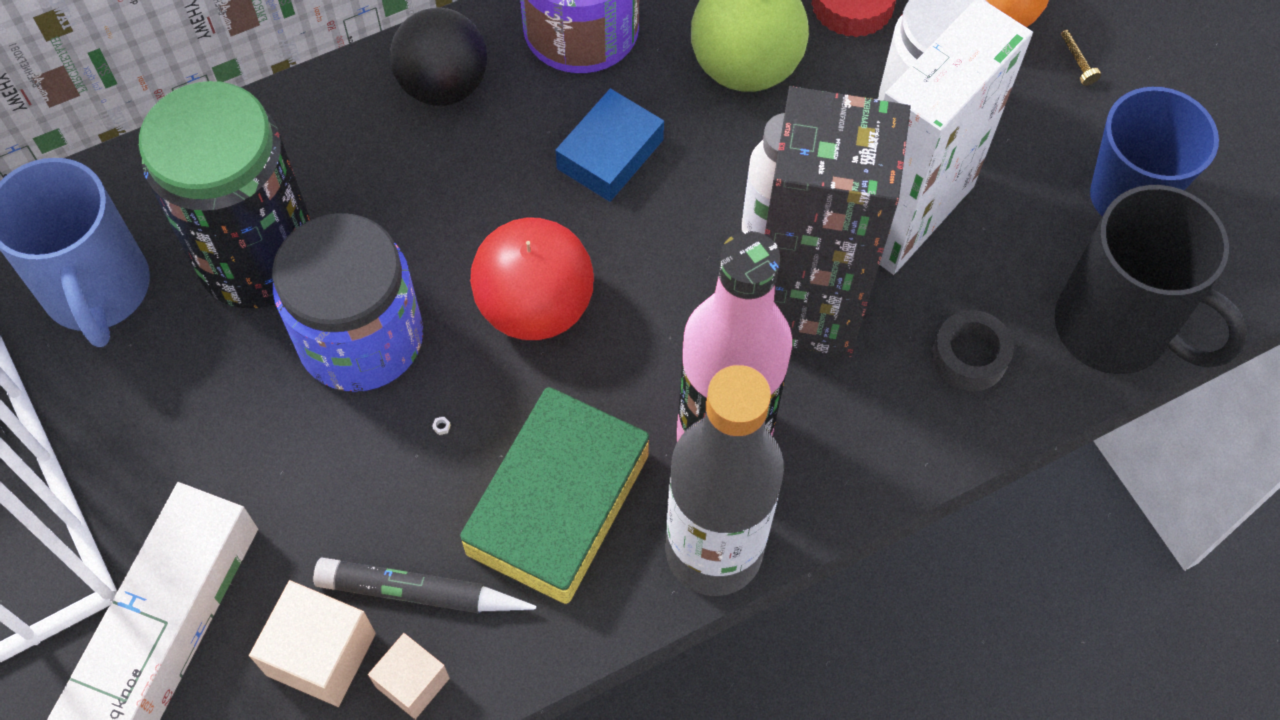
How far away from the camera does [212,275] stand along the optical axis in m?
0.96

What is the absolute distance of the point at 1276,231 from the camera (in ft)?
3.40

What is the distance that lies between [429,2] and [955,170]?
0.67m

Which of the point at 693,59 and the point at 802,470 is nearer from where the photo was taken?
the point at 802,470

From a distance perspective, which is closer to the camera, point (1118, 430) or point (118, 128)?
point (118, 128)

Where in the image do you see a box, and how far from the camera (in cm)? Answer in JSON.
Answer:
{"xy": [833, 210], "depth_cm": 83.8}

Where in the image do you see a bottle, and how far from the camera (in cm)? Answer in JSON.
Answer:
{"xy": [724, 487], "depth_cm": 78.1}

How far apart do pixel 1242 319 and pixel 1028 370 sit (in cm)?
13.8

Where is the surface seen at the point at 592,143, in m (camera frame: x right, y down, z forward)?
(-0.032, -0.147, 1.035)

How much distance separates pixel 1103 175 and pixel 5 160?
3.086 feet

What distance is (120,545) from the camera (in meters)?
0.93

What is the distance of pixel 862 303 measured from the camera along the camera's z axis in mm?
926

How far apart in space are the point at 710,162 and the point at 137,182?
0.40m

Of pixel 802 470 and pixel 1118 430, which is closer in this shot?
pixel 802 470

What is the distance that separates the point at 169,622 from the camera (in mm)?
871

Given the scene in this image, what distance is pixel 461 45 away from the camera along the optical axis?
3.367ft

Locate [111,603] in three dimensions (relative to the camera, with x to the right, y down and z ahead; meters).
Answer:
(-0.304, 0.140, 0.876)

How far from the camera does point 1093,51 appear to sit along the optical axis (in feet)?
3.61

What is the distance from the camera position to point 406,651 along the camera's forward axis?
2.870ft
